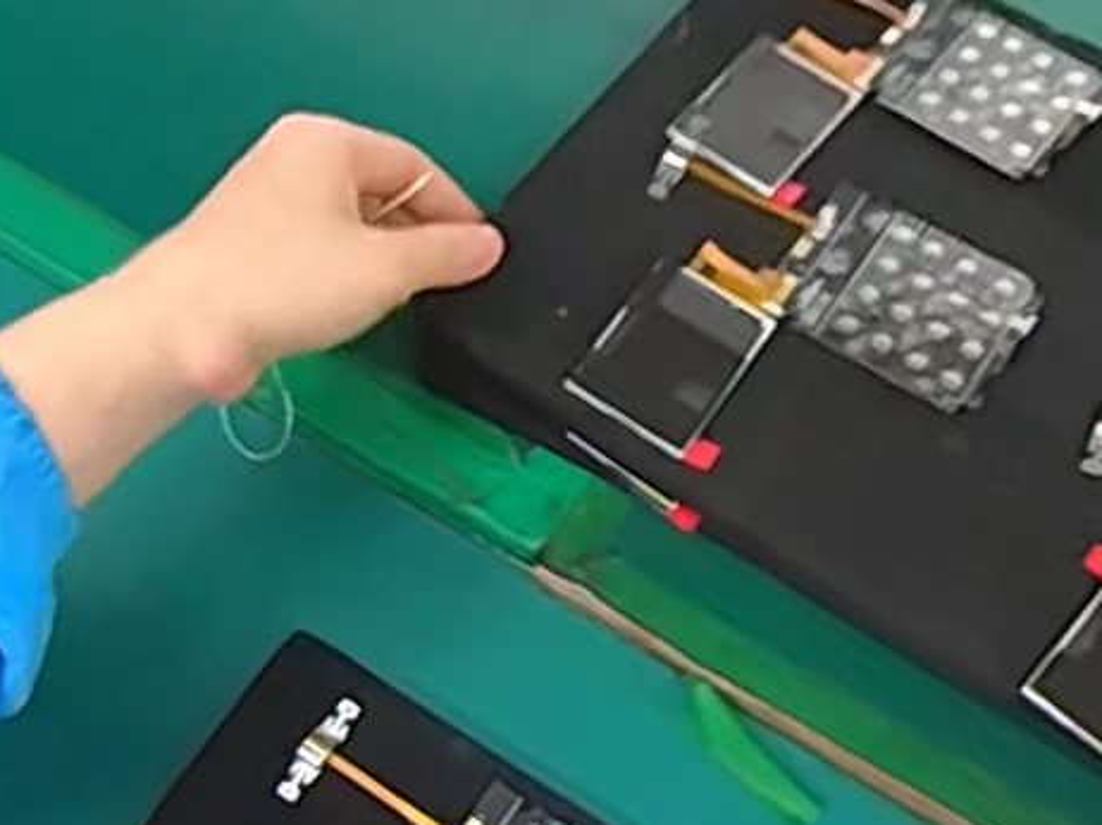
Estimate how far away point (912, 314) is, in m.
0.475
